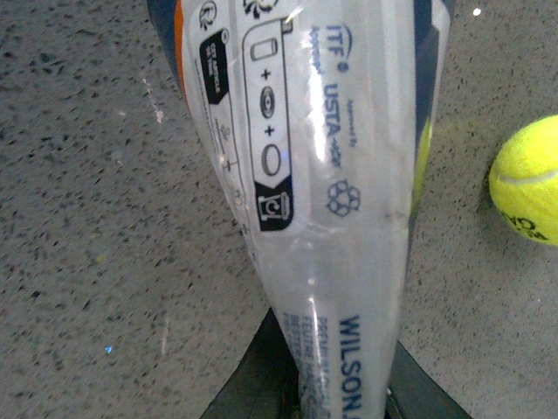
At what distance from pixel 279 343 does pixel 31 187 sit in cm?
10.1

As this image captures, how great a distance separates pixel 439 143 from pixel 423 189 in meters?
0.026

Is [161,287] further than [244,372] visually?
Yes

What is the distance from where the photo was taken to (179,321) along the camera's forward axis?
145 millimetres

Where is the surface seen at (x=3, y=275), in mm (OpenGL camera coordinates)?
(-94, -22, -117)

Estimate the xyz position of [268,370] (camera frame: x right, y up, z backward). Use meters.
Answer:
(-0.002, -0.031, -0.066)

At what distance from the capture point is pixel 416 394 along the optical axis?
61mm

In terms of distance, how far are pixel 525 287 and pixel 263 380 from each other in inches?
9.87

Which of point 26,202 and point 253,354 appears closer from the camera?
point 253,354

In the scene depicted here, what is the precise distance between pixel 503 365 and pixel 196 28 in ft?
0.946

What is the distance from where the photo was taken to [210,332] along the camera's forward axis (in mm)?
152

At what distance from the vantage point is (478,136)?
0.200m

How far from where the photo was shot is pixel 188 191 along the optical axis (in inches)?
5.48

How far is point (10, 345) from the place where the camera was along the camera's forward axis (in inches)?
4.74

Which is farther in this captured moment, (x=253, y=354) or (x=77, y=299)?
(x=77, y=299)

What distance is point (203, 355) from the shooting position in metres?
0.152

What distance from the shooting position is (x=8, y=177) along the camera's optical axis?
113 mm

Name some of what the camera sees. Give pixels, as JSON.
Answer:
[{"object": "can", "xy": [322, 175]}]
